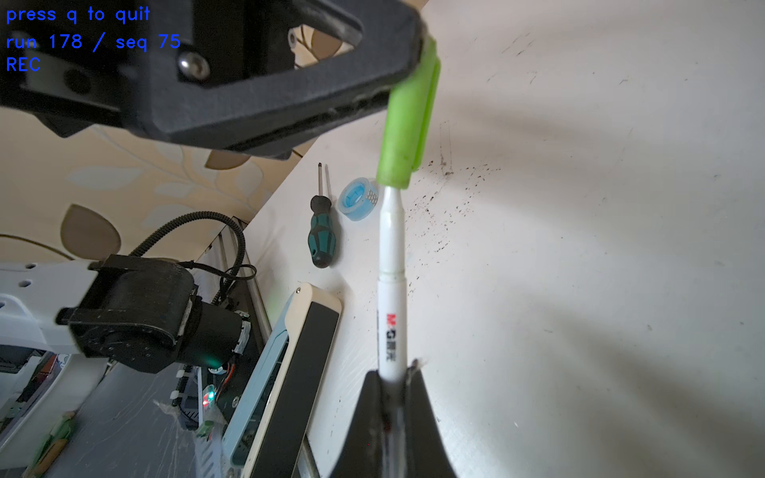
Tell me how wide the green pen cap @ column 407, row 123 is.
14 millimetres
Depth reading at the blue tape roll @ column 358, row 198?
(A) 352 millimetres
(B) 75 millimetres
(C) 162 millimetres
(A)
